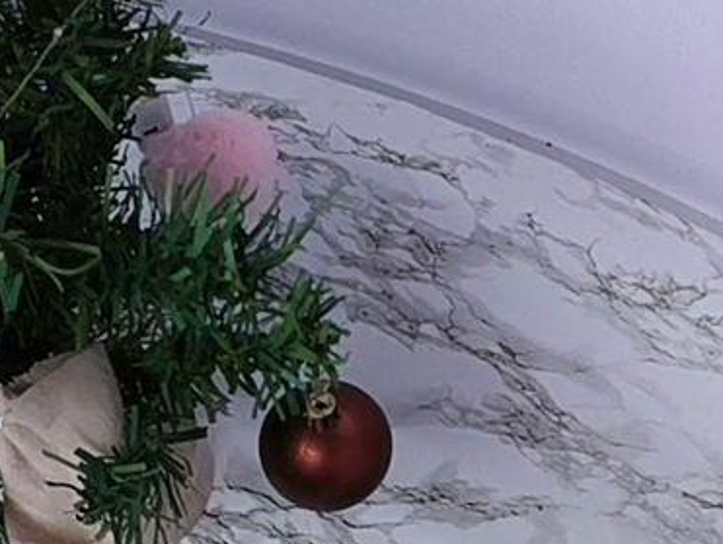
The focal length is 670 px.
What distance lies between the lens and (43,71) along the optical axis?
0.505 ft

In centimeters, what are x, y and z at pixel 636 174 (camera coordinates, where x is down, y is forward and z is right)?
(-8.5, 54.5, 23.7)

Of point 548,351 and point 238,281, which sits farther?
point 548,351

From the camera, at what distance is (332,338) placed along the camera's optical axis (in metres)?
0.178

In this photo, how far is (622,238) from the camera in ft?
1.590

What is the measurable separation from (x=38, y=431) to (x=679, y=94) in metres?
0.490

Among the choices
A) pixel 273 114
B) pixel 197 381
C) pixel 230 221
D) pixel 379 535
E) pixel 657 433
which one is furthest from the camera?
pixel 273 114

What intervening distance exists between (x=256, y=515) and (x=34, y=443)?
7.58 inches

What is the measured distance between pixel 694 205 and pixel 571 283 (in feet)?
0.549

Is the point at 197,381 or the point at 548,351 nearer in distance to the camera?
the point at 197,381

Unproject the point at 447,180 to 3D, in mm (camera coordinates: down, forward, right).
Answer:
(-71, 518, 67)

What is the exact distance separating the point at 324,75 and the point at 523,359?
1.097 ft

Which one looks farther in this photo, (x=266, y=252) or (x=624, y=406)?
(x=624, y=406)

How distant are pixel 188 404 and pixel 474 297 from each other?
27.7cm

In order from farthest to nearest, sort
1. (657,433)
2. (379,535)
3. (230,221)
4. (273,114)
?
(273,114) > (657,433) > (379,535) > (230,221)

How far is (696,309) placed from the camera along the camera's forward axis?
444 millimetres

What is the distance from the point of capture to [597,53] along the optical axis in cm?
49.2

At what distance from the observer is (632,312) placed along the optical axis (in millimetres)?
442

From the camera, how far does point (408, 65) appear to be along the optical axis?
607 mm

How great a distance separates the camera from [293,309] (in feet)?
0.594

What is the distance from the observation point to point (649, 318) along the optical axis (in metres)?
0.438

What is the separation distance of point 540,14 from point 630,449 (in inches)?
12.92

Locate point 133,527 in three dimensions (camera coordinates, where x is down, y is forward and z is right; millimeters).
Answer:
(66, 159, -59)
